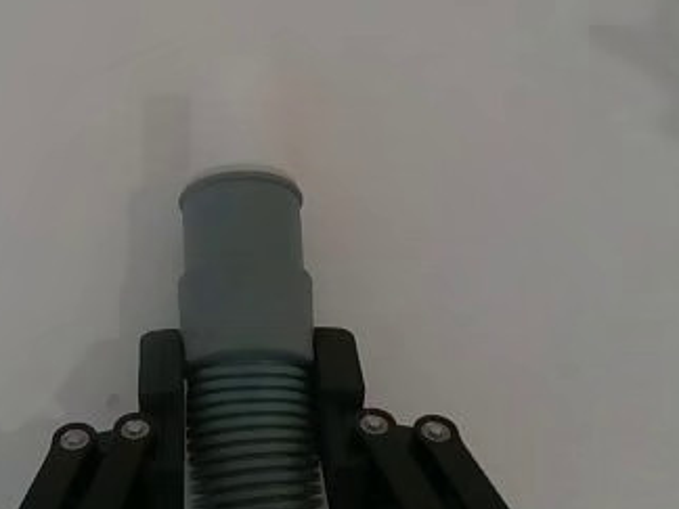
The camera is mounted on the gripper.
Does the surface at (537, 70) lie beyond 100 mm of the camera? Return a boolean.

True

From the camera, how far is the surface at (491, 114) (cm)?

Close to 20.8 cm.

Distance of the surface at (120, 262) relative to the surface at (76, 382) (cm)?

~3.1 cm

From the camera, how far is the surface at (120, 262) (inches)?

It's roughly 7.6 in from the lens.

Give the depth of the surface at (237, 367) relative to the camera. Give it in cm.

15.1 cm from the camera.

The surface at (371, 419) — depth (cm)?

The surface at (371, 419) sits about 14.9 cm away.

